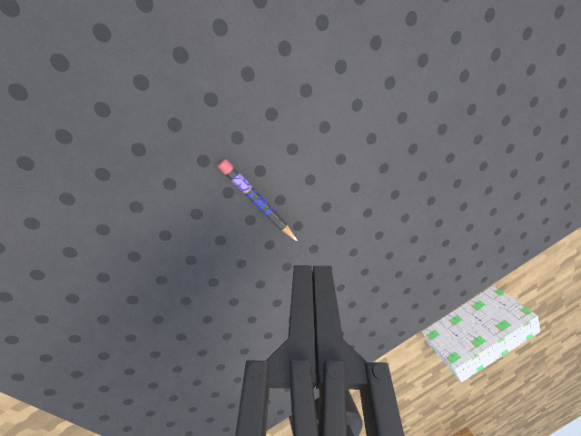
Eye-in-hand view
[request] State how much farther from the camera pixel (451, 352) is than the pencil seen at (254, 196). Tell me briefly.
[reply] Relative to the camera, pixel (451, 352) is deeper than the pencil seen at (254, 196) by 133.3 cm.
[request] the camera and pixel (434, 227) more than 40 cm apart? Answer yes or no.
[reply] No
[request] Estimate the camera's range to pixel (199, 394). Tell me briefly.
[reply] The distance between the lens and pixel (199, 394) is 28.9 cm.
